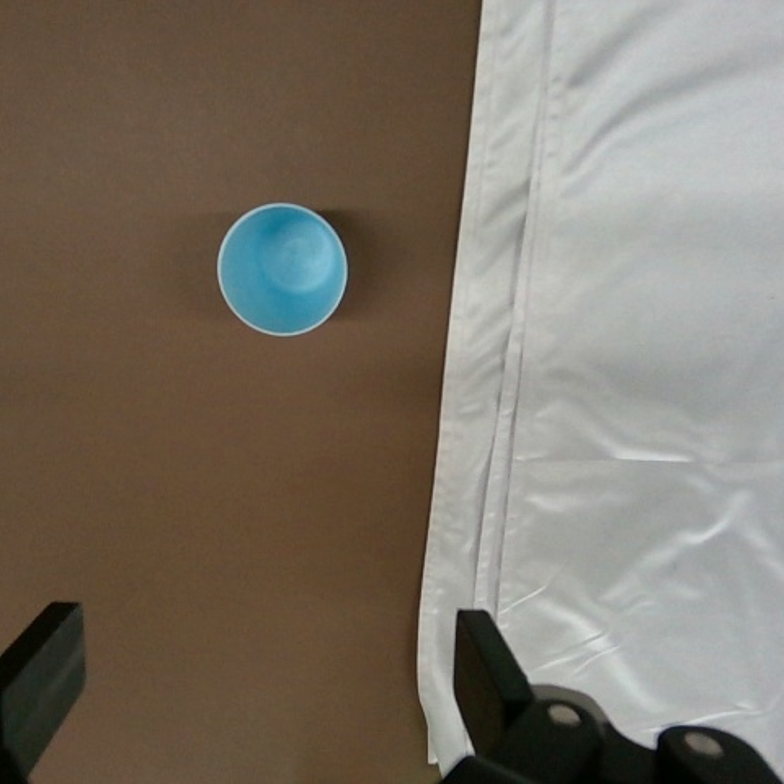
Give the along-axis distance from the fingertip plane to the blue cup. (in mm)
289 millimeters
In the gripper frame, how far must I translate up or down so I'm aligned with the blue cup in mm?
138 millimeters up
